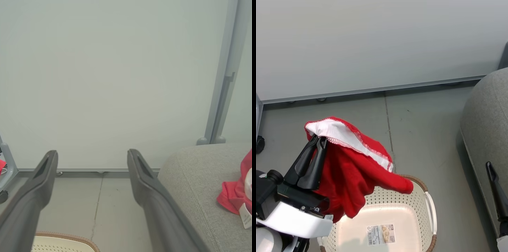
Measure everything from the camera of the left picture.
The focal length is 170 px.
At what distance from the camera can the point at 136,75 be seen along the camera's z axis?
27.52 inches

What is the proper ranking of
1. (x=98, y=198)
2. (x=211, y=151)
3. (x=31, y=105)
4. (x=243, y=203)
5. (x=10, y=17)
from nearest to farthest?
(x=243, y=203)
(x=211, y=151)
(x=10, y=17)
(x=31, y=105)
(x=98, y=198)

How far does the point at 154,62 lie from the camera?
0.685 metres

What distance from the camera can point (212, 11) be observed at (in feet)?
2.088

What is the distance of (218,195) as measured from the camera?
1.084ft

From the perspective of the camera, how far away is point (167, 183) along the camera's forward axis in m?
0.469

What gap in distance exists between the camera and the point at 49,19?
0.596 metres

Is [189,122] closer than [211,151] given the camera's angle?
No

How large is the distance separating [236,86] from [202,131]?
206 millimetres

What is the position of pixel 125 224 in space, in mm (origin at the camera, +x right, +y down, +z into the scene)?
(-1, 388, 657)

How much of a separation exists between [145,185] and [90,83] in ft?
2.183

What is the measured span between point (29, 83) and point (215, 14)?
0.711 metres

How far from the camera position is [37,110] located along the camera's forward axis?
2.370 ft

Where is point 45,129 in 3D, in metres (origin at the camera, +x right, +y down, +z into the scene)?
(-0.377, 0.012, 0.760)

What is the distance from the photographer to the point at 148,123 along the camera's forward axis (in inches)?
30.77

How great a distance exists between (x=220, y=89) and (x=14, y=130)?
0.905 meters

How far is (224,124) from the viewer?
806mm

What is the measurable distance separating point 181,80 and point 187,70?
37mm

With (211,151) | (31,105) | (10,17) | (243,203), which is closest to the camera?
(243,203)

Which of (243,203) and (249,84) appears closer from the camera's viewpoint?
(243,203)

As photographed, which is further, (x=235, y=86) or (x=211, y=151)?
(x=235, y=86)

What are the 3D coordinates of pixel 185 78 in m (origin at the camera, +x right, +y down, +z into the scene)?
(0.219, -0.177, 0.719)

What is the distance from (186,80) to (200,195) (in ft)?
1.572
